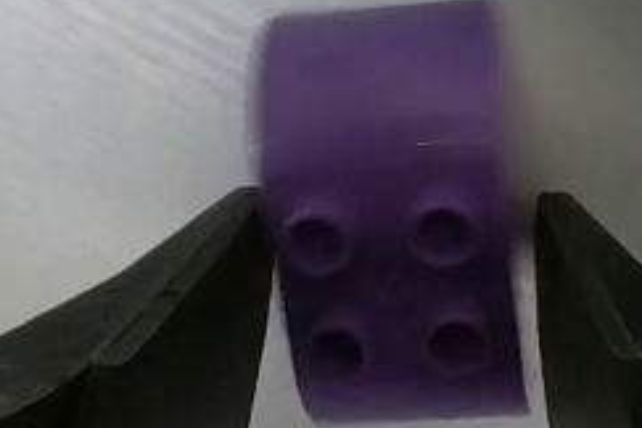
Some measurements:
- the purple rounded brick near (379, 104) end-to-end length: 5.7 cm
